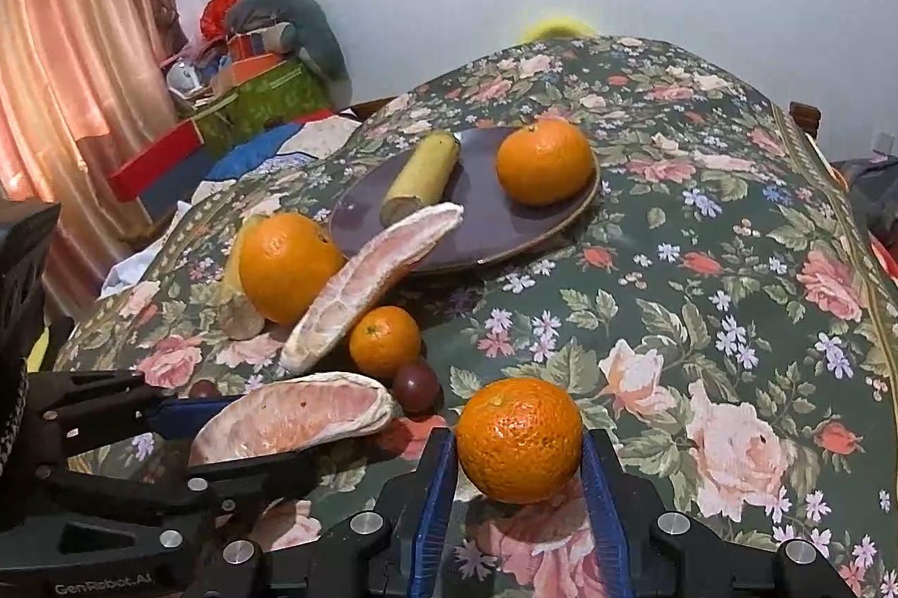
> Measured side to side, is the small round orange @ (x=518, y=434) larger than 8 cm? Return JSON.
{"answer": false}
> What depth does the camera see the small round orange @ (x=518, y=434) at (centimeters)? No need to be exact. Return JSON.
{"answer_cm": 11}
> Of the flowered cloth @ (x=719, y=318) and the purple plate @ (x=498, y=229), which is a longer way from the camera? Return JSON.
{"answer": "purple plate"}
